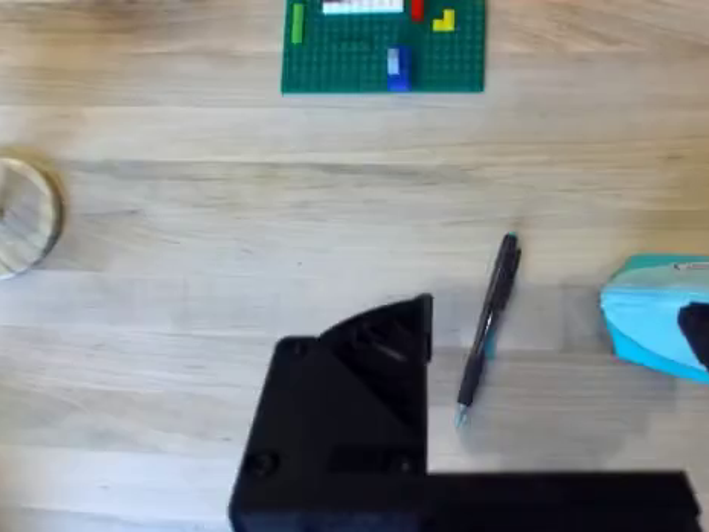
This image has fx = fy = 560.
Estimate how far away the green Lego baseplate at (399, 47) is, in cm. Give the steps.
Physical span ~ 16.2 cm
Edges: (282, 47), (485, 47)
Apparent span = 485 - 282 = 203 px
Distance = focal length * physical span / apparent span = 560 * 16.2 / 203 = 44.7 cm
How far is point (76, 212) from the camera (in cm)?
44.7
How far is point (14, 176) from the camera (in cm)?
44.9
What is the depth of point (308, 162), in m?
0.434
